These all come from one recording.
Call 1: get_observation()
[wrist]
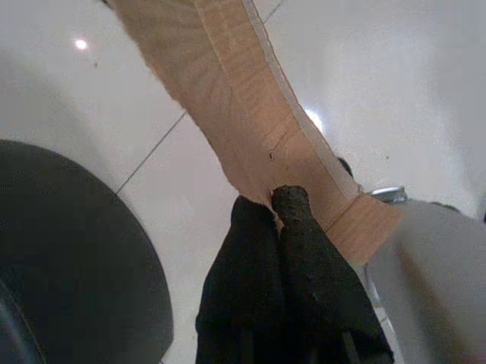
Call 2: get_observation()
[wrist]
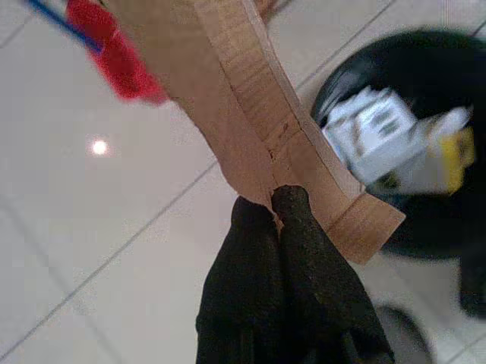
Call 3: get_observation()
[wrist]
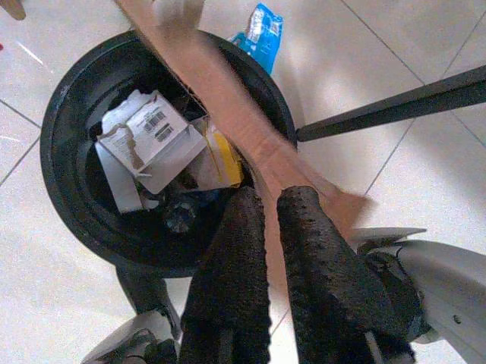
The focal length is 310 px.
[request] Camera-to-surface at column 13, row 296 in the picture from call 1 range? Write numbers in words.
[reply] Thirty-five centimetres.
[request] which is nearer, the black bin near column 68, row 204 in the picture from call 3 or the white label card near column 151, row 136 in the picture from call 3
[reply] The black bin.
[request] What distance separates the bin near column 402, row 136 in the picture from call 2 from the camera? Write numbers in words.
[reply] Forty-three centimetres.
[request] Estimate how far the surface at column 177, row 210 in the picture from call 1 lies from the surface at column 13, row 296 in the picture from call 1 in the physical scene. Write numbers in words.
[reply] Thirty-one centimetres.
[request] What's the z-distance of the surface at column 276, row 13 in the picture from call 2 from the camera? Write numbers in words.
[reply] Sixty-one centimetres.
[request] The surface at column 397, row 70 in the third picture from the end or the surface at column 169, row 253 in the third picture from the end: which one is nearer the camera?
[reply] The surface at column 397, row 70 in the third picture from the end.
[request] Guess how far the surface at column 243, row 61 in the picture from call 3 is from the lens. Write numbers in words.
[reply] Thirty-five centimetres.
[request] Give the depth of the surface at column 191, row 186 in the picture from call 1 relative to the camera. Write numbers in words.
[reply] Sixty-one centimetres.
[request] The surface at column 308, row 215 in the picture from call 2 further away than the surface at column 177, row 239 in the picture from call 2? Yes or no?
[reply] No.
